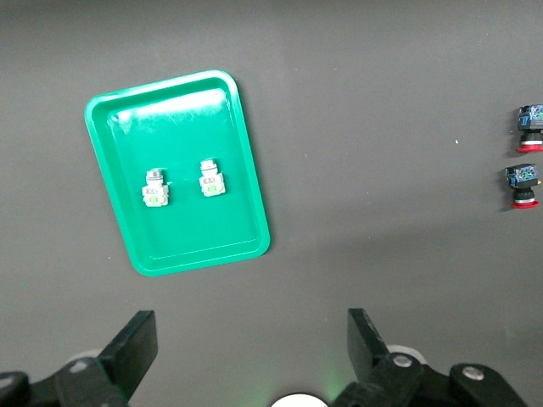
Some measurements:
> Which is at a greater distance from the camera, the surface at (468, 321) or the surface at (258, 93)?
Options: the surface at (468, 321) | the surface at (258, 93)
the surface at (468, 321)
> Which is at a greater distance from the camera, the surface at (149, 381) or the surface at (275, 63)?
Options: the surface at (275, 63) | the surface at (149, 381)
the surface at (149, 381)
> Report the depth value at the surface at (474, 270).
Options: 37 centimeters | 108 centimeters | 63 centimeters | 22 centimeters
63 centimeters
